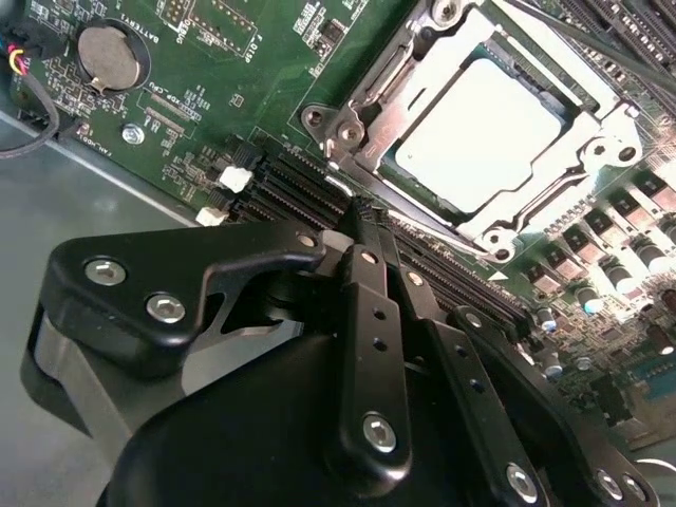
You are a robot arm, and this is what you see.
Q: Give me the range from the camera to the cpu cover at pixel (x=592, y=137).
[A] 5.4 in [B] 3.2 in
A: A
Q: How far does pixel (x=154, y=283) lie from the point of view of this shot?
[A] 2.9 in [B] 5.4 in
A: A
Q: How far is the green motherboard at pixel (x=211, y=105) from where the picture was taken?
[A] 4.1 in [B] 11.6 in [C] 8.2 in [D] 5.8 in
A: D
